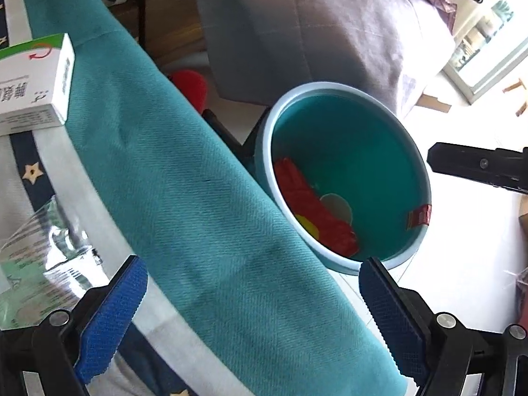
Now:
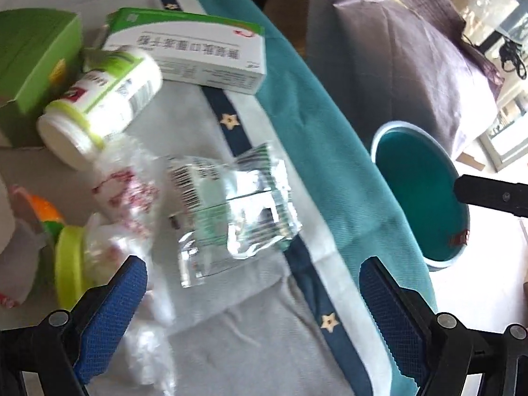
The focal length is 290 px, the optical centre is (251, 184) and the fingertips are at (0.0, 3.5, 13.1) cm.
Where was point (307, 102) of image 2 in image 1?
[132, 110]
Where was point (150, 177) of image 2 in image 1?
out of view
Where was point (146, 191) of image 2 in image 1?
out of view
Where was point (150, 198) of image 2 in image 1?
out of view
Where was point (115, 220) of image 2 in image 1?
out of view
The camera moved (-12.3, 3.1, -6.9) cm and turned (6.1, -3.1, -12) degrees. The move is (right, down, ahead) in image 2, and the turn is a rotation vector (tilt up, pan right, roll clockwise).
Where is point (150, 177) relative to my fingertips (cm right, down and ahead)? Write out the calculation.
Same point in image 1: out of view, so can't triangulate
Estimated depth ≈ 16.1 cm
Right of the camera ≈ -5.9 cm
Down from the camera ≈ -0.4 cm
Offset = (right, down, depth) - fingertips = (-5.9, -0.4, 16.1) - (0.0, 3.5, 13.1) = (-5.9, -3.9, 3.0) cm
Between the fingers? no
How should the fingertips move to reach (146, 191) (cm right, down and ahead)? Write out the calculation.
Same point in image 1: out of view, so can't triangulate
Estimated depth ≈ 15.8 cm
Right of the camera ≈ -6.0 cm
Down from the camera ≈ 0.4 cm
Offset = (right, down, depth) - fingertips = (-6.0, 0.4, 15.8) - (0.0, 3.5, 13.1) = (-6.0, -3.1, 2.7) cm
Between the fingers? no
